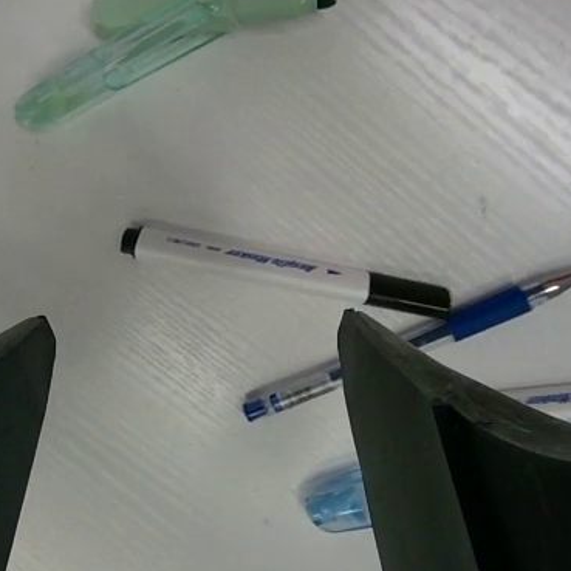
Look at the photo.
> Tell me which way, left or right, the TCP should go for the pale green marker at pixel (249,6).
Should be right.
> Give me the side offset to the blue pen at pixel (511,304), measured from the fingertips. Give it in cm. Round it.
Should be 11 cm to the right.
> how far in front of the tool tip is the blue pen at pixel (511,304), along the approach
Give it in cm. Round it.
4 cm ahead.
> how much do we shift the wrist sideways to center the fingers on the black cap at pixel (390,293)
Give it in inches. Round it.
Approximately 3 in to the right.
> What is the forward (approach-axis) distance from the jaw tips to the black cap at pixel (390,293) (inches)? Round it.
2 in along the approach axis.
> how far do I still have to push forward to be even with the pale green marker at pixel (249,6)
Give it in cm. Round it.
11 cm more.
